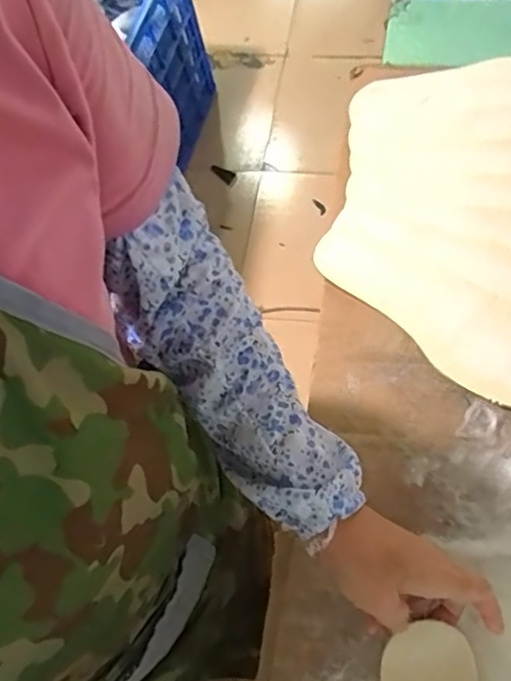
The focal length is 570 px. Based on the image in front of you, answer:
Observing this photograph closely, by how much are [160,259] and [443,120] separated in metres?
0.468

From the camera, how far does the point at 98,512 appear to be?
241mm

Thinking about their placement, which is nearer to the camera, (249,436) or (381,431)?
(249,436)

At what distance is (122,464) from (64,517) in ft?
0.111

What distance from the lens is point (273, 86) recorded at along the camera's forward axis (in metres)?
1.912

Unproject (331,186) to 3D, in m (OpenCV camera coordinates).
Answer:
(0.220, -0.409, 1.609)

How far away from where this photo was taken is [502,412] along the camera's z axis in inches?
18.88

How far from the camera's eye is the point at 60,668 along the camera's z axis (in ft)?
0.880

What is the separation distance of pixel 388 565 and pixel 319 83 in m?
1.792

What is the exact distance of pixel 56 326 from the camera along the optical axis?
21.4 cm

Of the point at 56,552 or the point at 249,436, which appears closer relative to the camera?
the point at 56,552

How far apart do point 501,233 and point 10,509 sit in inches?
20.27

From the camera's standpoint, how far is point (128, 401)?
0.830 ft

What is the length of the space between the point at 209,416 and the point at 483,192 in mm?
408

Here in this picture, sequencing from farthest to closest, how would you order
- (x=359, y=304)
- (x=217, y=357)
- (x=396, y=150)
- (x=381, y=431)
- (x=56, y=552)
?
1. (x=396, y=150)
2. (x=359, y=304)
3. (x=381, y=431)
4. (x=217, y=357)
5. (x=56, y=552)

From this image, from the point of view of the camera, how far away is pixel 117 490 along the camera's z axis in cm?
25.3

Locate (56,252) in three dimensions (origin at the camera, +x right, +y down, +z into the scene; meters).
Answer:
(-0.070, -0.029, 0.222)

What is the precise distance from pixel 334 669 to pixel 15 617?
0.792 feet

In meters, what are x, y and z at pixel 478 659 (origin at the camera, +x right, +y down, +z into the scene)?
(0.154, 0.222, 0.350)

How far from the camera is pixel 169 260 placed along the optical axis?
340mm

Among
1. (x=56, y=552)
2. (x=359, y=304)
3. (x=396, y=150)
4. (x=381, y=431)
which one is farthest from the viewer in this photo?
(x=396, y=150)

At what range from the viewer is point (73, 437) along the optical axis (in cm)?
22.4

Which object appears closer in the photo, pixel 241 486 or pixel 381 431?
pixel 241 486
